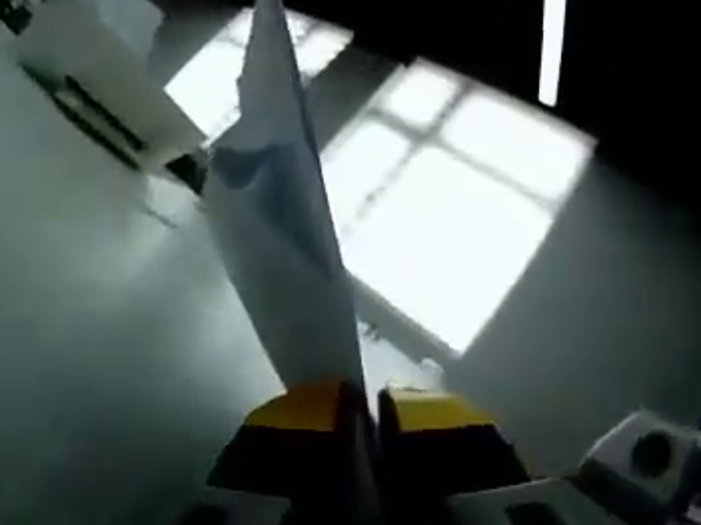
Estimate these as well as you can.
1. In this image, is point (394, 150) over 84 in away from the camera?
Yes
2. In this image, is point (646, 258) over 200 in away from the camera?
No
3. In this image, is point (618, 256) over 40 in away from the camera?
Yes
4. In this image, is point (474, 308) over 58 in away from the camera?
Yes
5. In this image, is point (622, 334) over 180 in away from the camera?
No
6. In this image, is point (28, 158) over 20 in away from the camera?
No
